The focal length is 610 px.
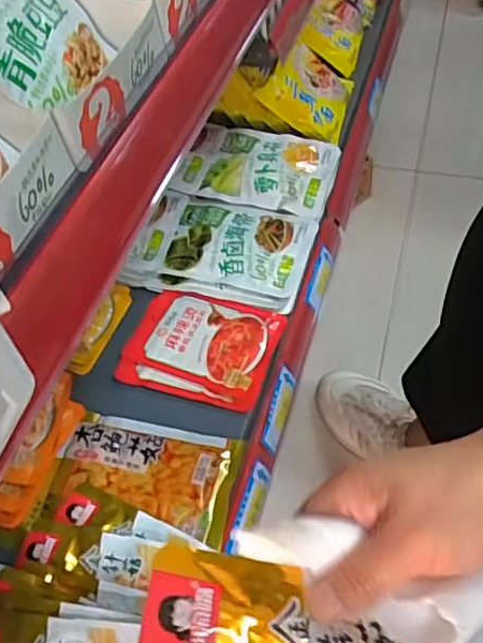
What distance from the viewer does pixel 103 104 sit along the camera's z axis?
31.7cm

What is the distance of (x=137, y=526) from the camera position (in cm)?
57.8

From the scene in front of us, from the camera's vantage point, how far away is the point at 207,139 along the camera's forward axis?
2.769ft

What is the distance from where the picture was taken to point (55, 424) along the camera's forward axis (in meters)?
0.649

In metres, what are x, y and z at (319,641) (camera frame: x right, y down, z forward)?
(0.035, 0.139, 0.288)

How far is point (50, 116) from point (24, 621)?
0.408 metres

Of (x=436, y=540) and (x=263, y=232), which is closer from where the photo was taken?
(x=436, y=540)

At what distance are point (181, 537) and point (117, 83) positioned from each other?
40.4 cm

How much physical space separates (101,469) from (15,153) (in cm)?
37.8

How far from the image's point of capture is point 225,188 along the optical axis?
2.631ft

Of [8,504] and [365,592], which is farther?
[8,504]

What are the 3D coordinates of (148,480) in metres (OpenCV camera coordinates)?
(-0.089, 0.151, 0.609)

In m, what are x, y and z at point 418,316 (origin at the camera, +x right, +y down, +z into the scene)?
(0.275, -0.009, 0.946)

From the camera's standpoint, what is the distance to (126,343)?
712mm

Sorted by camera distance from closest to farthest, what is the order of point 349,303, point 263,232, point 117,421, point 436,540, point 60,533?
1. point 436,540
2. point 60,533
3. point 117,421
4. point 263,232
5. point 349,303

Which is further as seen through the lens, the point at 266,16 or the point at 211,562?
the point at 266,16

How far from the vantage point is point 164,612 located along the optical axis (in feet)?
0.921

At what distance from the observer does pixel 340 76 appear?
0.959 m

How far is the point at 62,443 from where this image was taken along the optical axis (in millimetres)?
645

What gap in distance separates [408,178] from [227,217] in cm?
42.8

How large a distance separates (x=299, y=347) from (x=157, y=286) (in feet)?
0.627

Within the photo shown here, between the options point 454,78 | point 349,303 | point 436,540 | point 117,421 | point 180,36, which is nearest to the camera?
point 436,540

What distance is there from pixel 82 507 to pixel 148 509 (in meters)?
0.064
